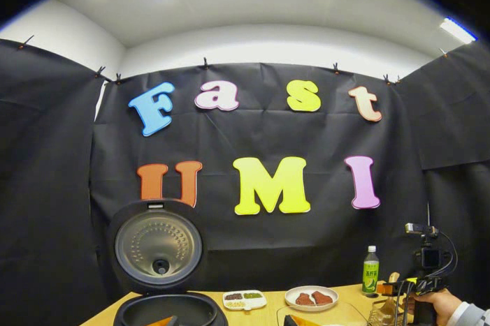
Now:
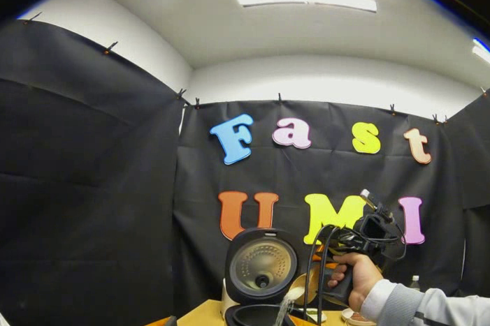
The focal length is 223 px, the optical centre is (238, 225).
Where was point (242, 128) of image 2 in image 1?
[162, 96]
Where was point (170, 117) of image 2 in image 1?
[87, 96]
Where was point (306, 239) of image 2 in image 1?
[238, 210]
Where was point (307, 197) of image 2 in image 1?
[236, 162]
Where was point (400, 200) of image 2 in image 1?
[346, 160]
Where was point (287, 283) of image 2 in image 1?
[195, 266]
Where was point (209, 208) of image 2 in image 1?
[128, 185]
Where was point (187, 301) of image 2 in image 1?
[120, 291]
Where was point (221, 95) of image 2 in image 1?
[145, 69]
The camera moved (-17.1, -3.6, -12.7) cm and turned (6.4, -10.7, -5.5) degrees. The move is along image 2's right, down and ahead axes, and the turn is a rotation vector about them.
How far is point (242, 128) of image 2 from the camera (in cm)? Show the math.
In image 1: (162, 96)
Lens distortion: too large to triangulate
Depth by eye ≈ 122.7 cm
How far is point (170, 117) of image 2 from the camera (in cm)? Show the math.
In image 1: (87, 96)
Lens distortion: too large to triangulate
Depth by eye ≈ 114.5 cm
